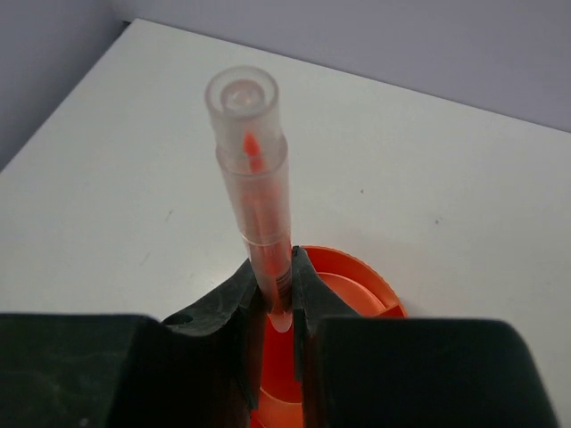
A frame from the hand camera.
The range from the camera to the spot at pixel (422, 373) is three centimetres.
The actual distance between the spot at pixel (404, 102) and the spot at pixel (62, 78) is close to fifty-six centimetres.
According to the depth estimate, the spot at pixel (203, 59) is fifty-one centimetres from the camera.
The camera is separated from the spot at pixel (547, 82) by thirty-two centimetres.
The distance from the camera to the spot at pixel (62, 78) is fifty-eight centimetres.
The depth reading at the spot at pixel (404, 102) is forty-one centimetres.
